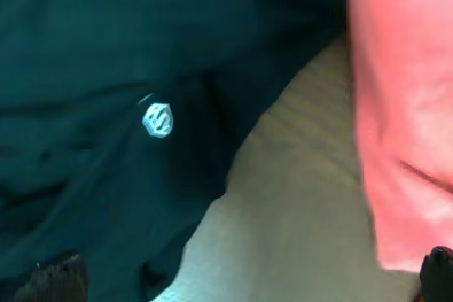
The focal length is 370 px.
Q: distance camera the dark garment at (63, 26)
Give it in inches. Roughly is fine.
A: 10 inches
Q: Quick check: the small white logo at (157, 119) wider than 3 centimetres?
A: No
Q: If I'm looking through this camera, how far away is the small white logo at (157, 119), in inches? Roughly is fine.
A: 9 inches
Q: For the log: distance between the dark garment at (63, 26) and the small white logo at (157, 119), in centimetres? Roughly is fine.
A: 10 centimetres
